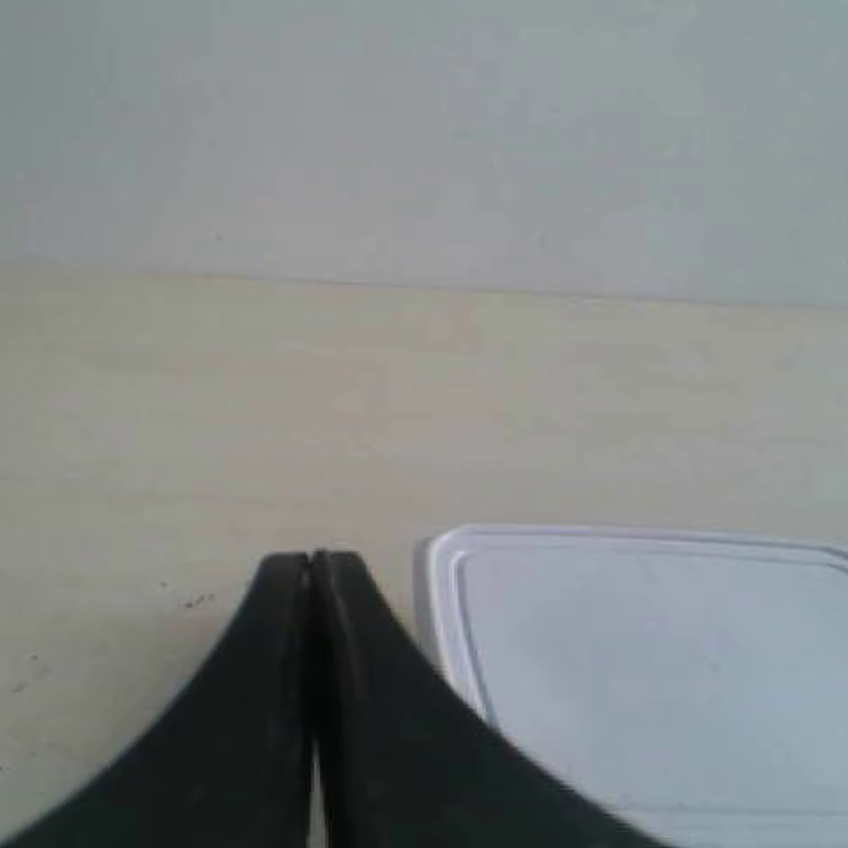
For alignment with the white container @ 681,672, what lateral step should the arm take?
right by 0.122 m

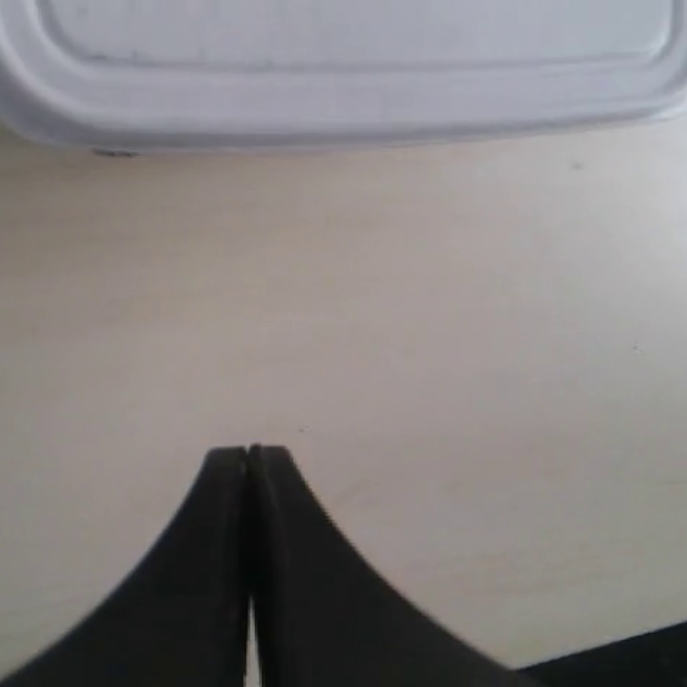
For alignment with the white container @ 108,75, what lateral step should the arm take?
left by 0.028 m

